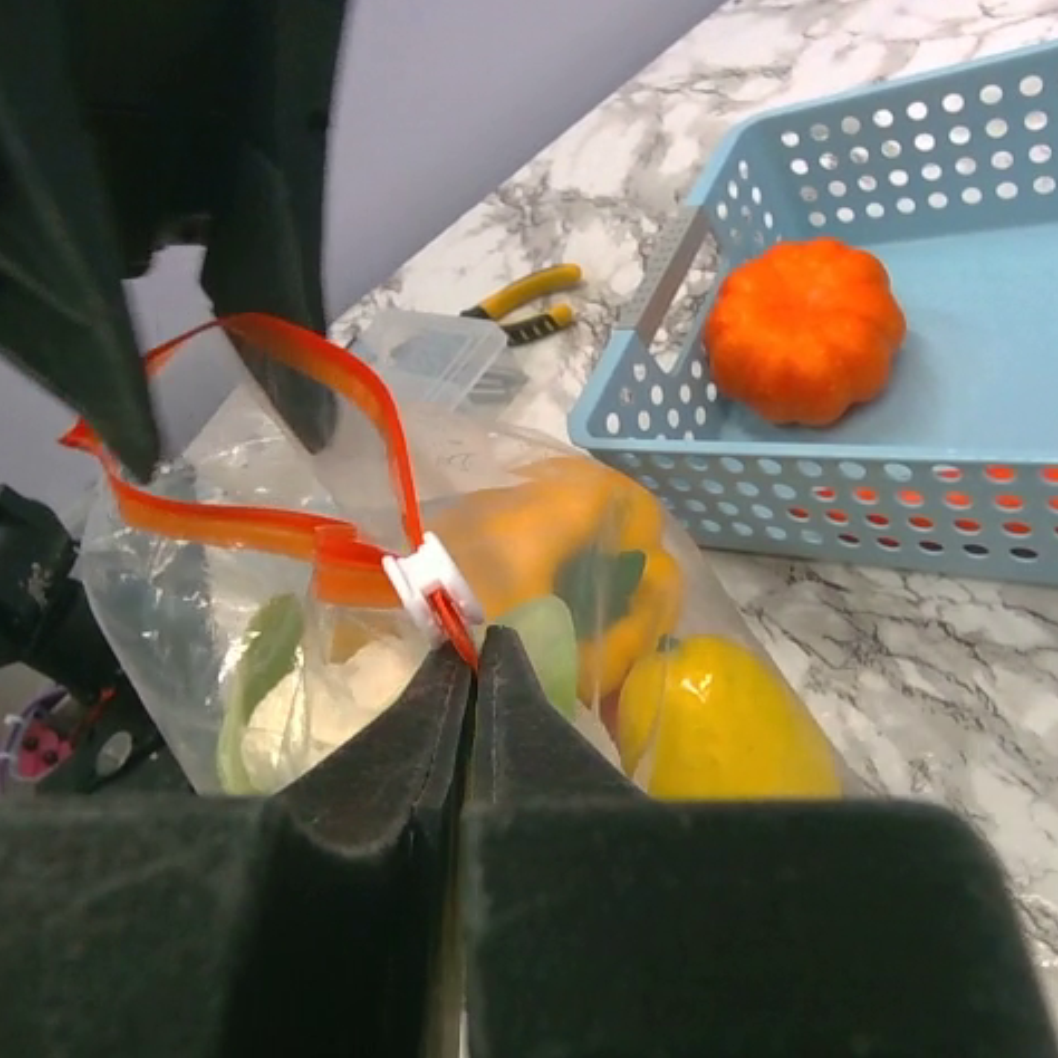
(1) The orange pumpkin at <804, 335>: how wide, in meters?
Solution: 0.078 m, roughly.
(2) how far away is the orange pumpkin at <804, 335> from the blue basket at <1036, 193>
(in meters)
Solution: About 0.135 m.
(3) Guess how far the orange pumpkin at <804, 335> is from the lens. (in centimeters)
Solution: Depth: 36.1 cm.
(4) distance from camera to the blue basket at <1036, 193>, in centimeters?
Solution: 38.6 cm, roughly.
